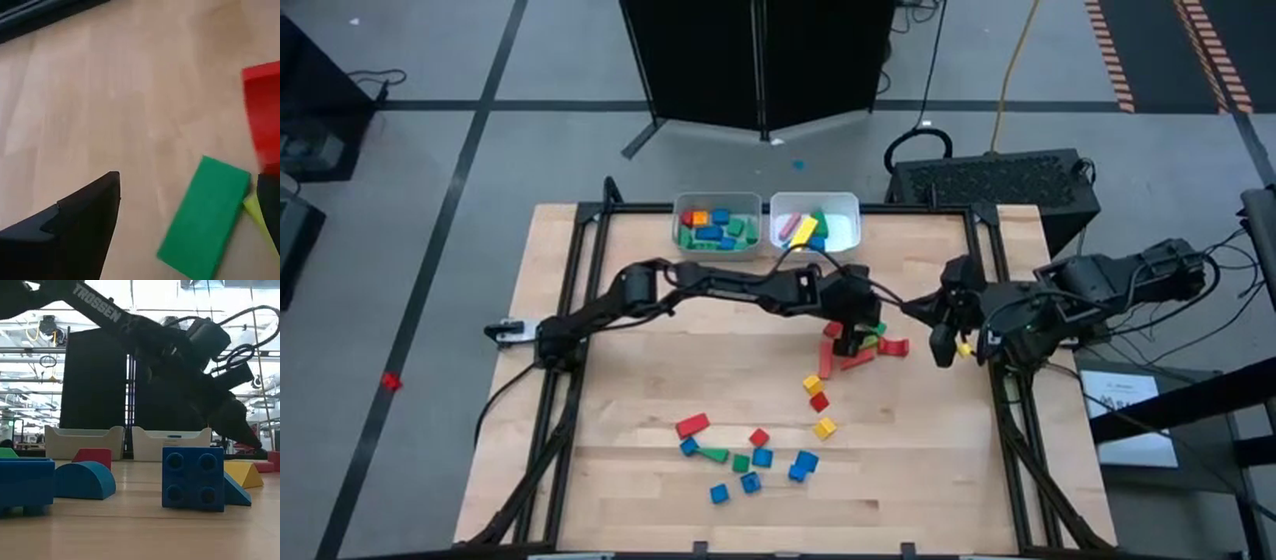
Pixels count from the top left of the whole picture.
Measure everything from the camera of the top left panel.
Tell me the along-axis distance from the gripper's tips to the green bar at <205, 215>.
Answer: 14 millimeters
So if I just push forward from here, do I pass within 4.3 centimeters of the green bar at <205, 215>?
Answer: Yes
